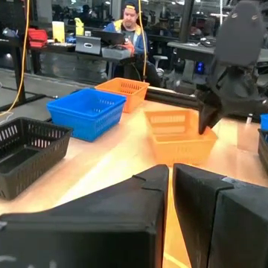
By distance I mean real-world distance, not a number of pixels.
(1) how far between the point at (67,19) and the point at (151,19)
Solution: Roughly 1.02 m
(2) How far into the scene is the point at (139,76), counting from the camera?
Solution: Roughly 2.45 m
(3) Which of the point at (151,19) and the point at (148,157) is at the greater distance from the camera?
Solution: The point at (151,19)
